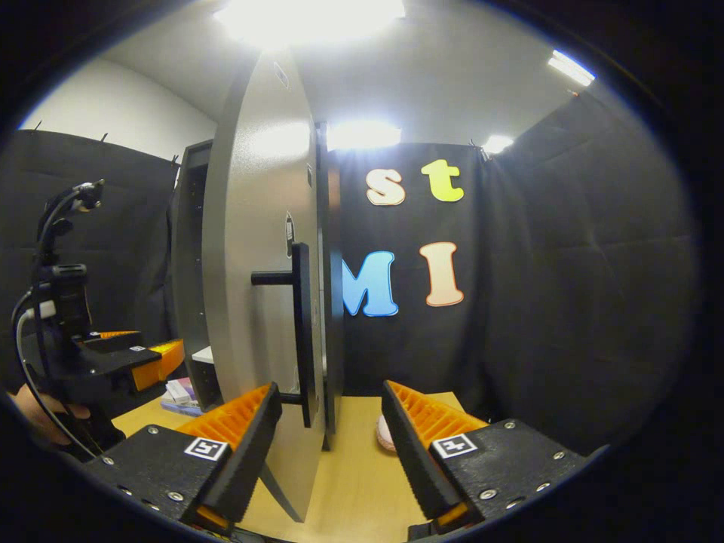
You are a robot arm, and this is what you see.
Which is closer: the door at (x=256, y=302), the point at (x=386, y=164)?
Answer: door at (x=256, y=302)
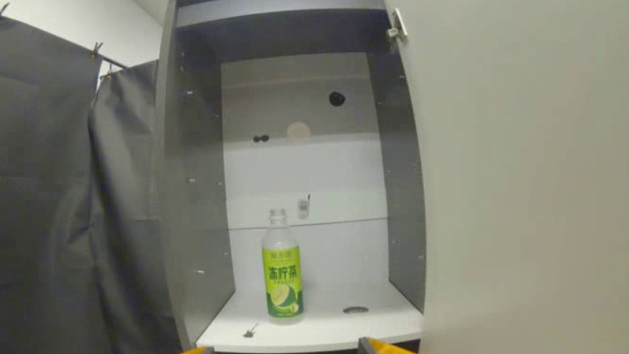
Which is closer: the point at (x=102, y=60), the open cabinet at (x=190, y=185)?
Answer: open cabinet at (x=190, y=185)
